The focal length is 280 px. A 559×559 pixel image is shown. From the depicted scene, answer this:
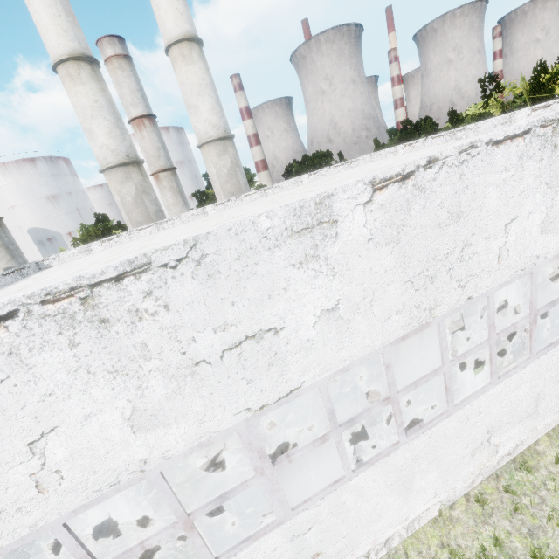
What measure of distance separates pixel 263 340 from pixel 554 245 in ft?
21.2

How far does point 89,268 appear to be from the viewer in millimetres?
10445

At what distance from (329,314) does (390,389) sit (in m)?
2.19

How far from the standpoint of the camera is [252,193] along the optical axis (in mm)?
21438

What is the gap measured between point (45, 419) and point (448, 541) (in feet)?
27.1

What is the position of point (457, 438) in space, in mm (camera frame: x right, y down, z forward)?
(3985, 3573, 6266)

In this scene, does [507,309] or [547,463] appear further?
[507,309]

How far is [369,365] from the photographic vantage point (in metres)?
11.7

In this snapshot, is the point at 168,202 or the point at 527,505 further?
the point at 168,202

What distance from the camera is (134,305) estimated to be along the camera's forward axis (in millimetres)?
3348

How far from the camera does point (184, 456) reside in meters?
4.08

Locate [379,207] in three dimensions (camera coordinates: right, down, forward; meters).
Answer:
(1.50, -1.08, 4.20)

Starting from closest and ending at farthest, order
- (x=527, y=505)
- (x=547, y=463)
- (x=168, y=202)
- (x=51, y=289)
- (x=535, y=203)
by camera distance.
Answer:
1. (x=51, y=289)
2. (x=535, y=203)
3. (x=527, y=505)
4. (x=547, y=463)
5. (x=168, y=202)

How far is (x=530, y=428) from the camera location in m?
7.29

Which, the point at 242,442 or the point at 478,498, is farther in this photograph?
the point at 478,498

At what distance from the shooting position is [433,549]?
6.16 metres

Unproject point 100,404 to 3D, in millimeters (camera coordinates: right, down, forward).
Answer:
(-2230, 1557, 3473)

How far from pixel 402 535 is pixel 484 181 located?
775cm

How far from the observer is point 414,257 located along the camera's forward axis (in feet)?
15.3

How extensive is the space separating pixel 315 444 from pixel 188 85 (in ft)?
74.8

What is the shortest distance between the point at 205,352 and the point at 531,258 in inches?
259

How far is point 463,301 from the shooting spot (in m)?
5.30

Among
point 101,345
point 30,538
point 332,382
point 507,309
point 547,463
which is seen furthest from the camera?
point 507,309
